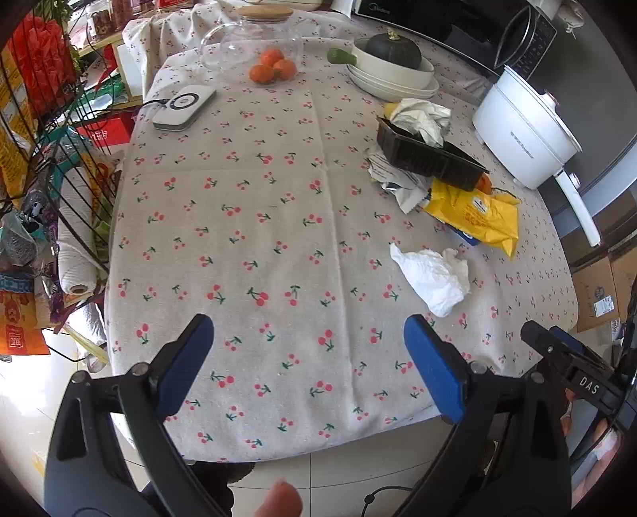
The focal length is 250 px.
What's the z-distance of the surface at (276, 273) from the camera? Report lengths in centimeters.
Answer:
20.5 cm
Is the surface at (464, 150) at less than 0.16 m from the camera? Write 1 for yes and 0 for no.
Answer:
0
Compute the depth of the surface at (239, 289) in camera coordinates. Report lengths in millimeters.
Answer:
195 mm
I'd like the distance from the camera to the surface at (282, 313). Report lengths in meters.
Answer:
0.193 m
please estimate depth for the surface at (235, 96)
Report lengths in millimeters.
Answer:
291 mm
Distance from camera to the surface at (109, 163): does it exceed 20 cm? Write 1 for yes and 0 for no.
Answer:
1
